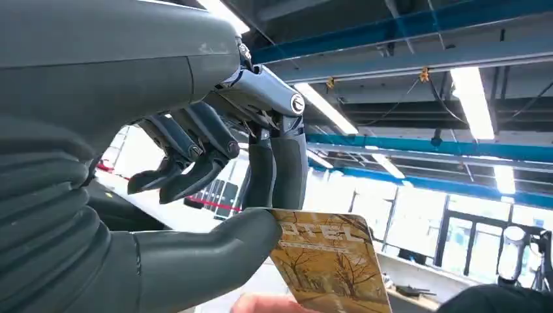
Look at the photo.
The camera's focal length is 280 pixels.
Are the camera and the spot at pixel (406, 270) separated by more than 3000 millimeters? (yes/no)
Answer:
No
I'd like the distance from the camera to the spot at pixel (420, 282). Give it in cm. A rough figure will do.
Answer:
216
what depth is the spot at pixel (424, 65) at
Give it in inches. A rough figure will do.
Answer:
90
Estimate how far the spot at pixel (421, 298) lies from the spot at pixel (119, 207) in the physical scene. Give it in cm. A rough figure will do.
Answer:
211
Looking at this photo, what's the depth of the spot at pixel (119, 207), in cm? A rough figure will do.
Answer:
69
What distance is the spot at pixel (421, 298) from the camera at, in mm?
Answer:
1982
